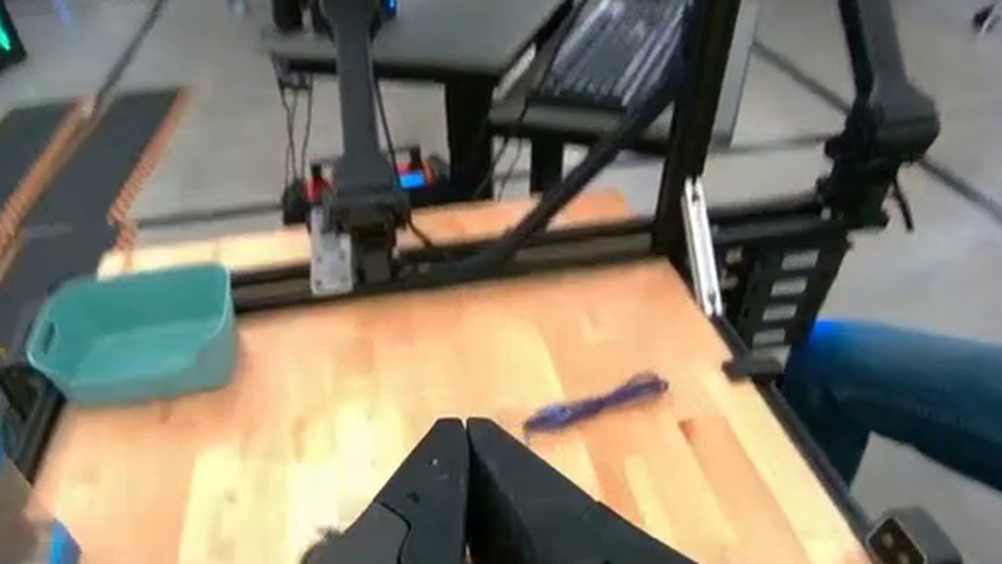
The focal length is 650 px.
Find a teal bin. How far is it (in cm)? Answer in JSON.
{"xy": [131, 338], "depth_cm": 76.3}
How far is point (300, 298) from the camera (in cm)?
77.9
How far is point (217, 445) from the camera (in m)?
0.639
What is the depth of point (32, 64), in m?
4.108
